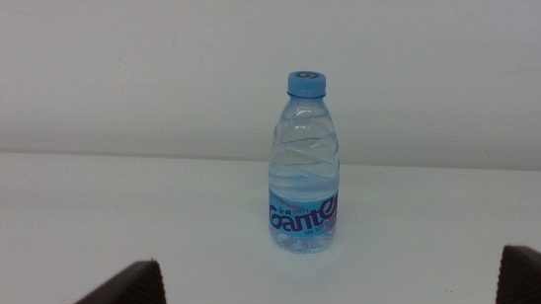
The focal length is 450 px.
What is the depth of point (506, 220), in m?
0.523
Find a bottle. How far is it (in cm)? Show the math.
Pixel: (303, 168)
Edges: (304, 71), (304, 253)
Apparent span = 253 - 71 = 182 px
Real span ~ 16.8 cm
Depth = focal length * real span / apparent span = 450 * 16.8 / 182 = 41.5 cm
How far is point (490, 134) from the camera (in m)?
0.661
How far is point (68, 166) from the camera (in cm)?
57.6
